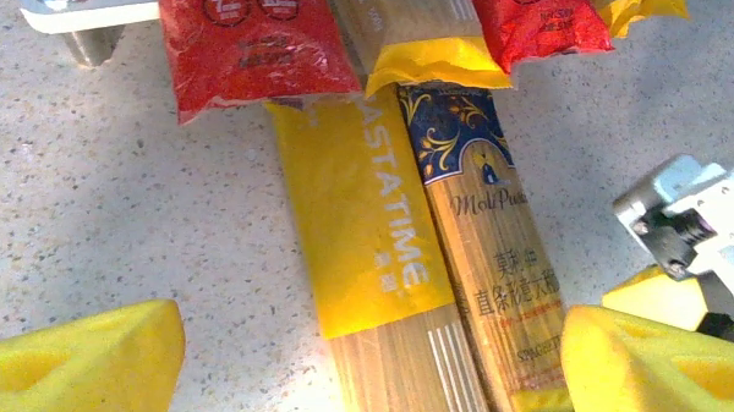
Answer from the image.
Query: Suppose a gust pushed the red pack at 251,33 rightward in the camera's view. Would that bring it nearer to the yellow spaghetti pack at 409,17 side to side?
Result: Yes.
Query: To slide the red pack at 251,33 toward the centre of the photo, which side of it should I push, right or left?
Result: Left.
